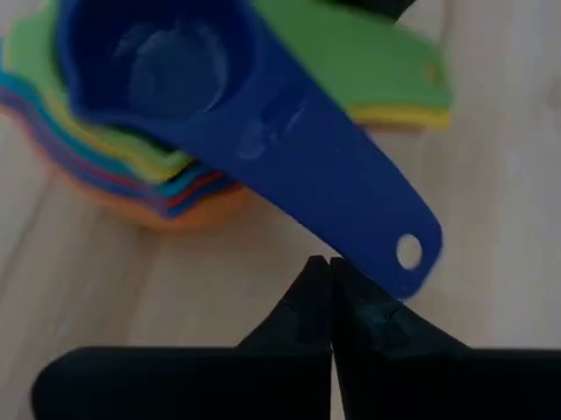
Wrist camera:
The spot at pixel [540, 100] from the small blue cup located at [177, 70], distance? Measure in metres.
0.215 m
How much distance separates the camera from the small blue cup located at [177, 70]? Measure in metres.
0.100 m
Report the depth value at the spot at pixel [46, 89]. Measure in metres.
0.093 m
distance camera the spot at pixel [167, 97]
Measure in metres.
0.098 m
